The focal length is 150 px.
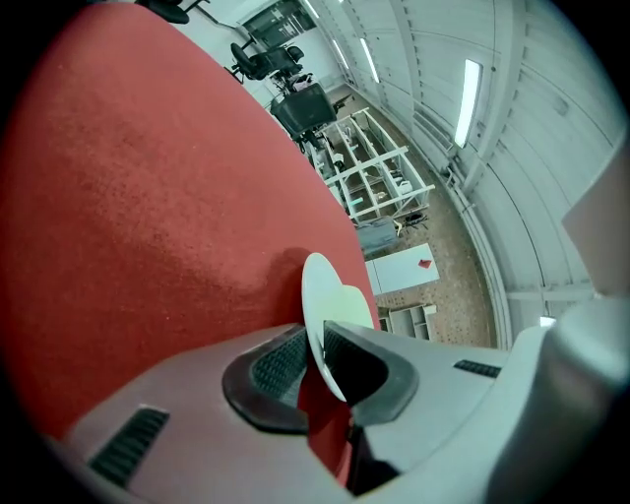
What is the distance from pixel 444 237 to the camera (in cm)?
205.5

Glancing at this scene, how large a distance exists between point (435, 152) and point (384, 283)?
255.7cm

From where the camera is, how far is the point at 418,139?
88.39 inches

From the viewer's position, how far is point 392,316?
2.17 m

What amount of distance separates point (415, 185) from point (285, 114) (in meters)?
2.16

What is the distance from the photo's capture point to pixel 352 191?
9.205 feet

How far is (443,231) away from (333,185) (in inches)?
84.35

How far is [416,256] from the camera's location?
1774 mm

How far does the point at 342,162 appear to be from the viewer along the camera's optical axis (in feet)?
8.50

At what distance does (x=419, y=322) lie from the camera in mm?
1965

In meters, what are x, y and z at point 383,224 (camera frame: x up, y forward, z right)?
(0.394, 2.103, 1.018)

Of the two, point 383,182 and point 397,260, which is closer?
point 397,260

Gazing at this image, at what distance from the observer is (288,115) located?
4.081ft

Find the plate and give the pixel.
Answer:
(329, 301)

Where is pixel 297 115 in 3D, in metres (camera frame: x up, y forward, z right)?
(1.441, 1.249, -0.189)

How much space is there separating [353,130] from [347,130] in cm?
18.2

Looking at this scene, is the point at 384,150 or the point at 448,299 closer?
the point at 448,299
